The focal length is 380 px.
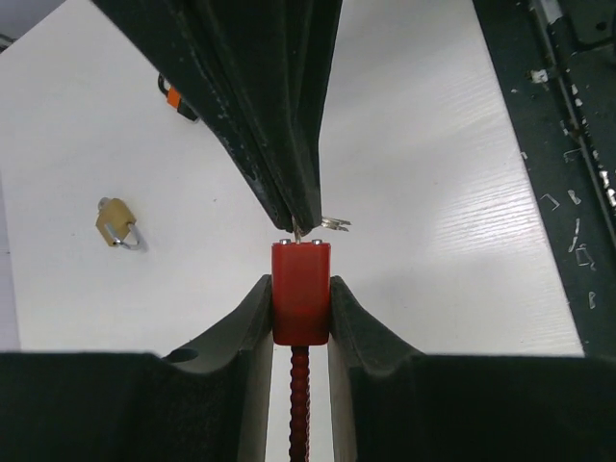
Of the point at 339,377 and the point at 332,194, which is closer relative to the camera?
the point at 339,377

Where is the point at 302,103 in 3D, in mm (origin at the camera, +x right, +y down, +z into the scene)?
(-2, -41, 116)

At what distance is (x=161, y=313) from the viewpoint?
44.2 centimetres

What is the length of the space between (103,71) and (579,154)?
55.6 cm

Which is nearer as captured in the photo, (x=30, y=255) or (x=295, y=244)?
(x=295, y=244)

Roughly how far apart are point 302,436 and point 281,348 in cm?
26.3

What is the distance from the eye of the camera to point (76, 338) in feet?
1.66

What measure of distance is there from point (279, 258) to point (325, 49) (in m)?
0.07

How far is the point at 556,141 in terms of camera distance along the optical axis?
11.63 inches

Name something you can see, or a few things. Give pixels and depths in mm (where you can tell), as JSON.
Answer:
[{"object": "red holder", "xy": [300, 294], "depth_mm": 113}, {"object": "key", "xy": [325, 225]}]

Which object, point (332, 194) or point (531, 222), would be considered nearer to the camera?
point (531, 222)

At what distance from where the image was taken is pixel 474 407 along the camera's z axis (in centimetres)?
3.1

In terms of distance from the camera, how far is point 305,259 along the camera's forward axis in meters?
0.11

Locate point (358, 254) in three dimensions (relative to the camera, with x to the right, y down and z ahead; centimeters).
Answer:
(4.4, 1.7, 34.3)

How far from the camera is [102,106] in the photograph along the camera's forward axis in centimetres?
49.9

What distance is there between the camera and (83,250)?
1.659 ft

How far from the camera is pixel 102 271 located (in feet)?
1.60

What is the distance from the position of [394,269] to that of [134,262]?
1.055 ft
